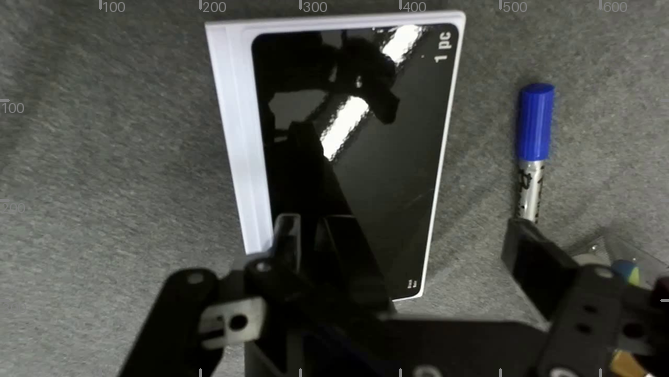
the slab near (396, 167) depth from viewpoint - 23 centimeters.
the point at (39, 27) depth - 17 centimeters.
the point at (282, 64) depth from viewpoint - 18 centimeters.
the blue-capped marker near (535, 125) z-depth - 23 centimeters.
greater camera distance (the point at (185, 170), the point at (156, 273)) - The point at (156, 273).
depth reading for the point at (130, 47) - 18 centimeters.
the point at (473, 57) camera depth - 22 centimeters.
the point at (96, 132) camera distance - 20 centimeters.
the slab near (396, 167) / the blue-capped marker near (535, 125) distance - 9 centimeters.
